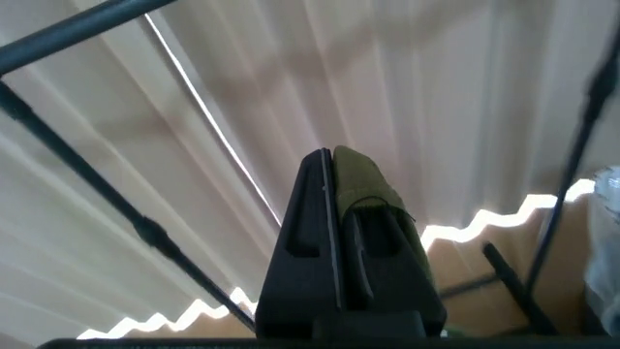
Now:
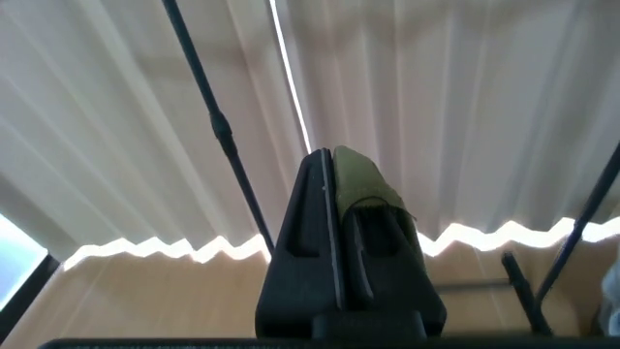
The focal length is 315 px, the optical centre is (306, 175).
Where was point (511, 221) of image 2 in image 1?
[481, 210]
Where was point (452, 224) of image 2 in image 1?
[428, 226]
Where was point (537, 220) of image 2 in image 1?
[505, 204]
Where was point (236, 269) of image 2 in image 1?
[222, 329]
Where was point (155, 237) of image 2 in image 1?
[126, 317]
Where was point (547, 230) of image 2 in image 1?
[516, 211]
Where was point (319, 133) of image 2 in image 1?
[270, 179]
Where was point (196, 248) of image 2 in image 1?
[173, 316]
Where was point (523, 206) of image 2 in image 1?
[490, 193]
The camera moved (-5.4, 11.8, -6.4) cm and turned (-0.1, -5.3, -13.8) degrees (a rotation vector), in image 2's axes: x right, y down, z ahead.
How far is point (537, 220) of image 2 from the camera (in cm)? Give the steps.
Same point in image 1: (505, 204)
Lens distortion: small
With the camera's turn undone = (505, 204) rotated by (0.1, 5.3, 13.8) degrees = (534, 259)
Shift in y = 259 - 220 = 39 px
Pixels from centre = 259 - 175 = 84 px
Depth = (focal length * move down - pixels from centre * move ahead) / shift = (315 * 11.8 - 84 * (-6.4)) / 39 = (3717 - (-537.6)) / 39 = 4254.6 / 39 = 109.1 cm
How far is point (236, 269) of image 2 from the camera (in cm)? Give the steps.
Same point in image 1: (222, 329)
Lens distortion: small
With the camera's turn undone = (222, 329) rotated by (0.1, 5.3, 13.8) degrees = (219, 304)
Shift in y = 304 - 269 = 35 px
Pixels from centre = 304 - 175 = 129 px
Depth = (focal length * move down - pixels from centre * move ahead) / shift = (315 * 11.8 - 129 * (-6.4)) / 35 = (3717 - (-825.6)) / 35 = 4542.6 / 35 = 129.8 cm
